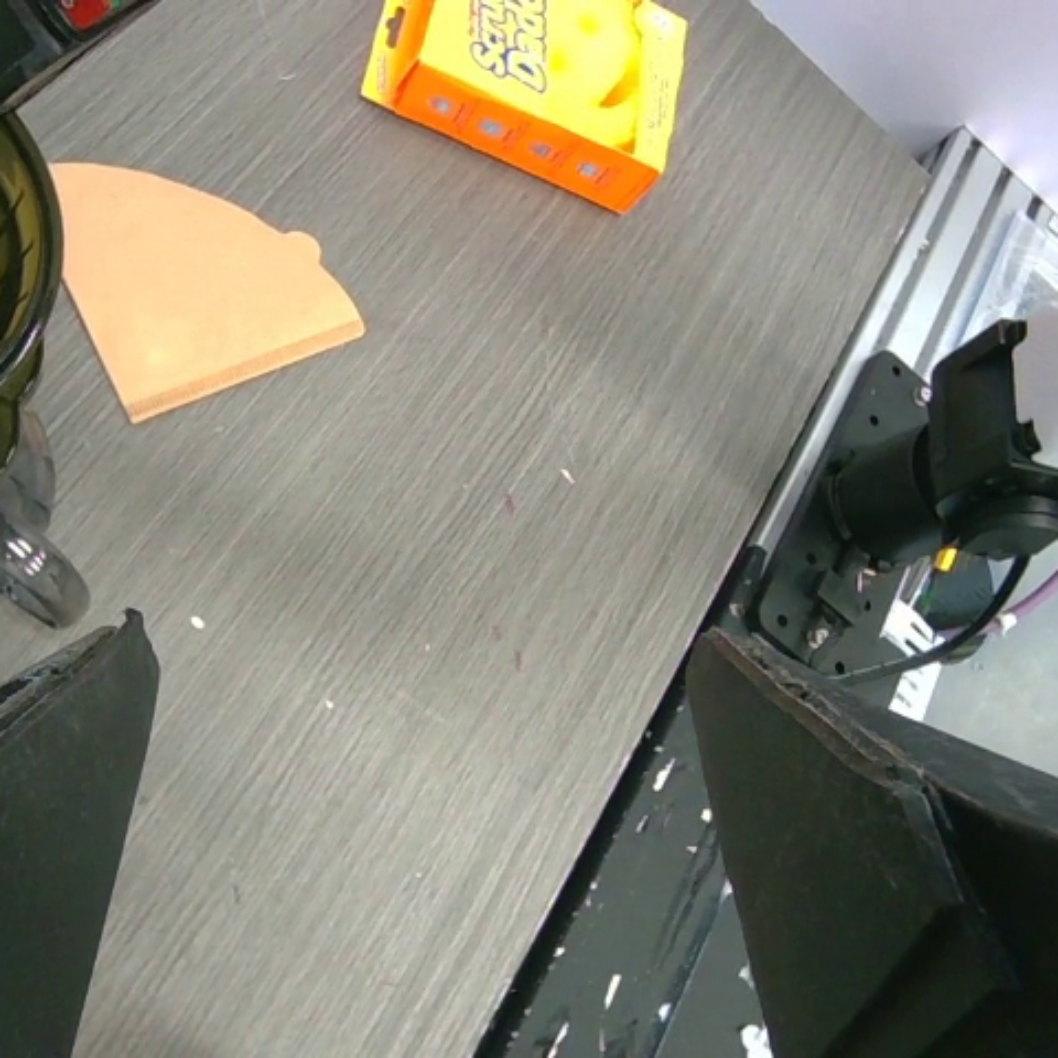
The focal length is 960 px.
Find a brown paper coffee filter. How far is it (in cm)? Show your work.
Pixel: (210, 303)
Edge pixels: (166, 179), (243, 379)
Span in pixels = sqrt((243 - 166)**2 + (379 - 179)**2) = 214 px
True span ~ 9.7 cm
Distance from the camera = focal length * true span / span in pixels = 960 * 9.7 / 214 = 43.5 cm
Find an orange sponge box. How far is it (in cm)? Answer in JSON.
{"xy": [541, 78], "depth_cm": 45.9}
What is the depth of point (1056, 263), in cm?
64.1
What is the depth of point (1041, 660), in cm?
54.4
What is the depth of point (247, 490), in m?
0.400
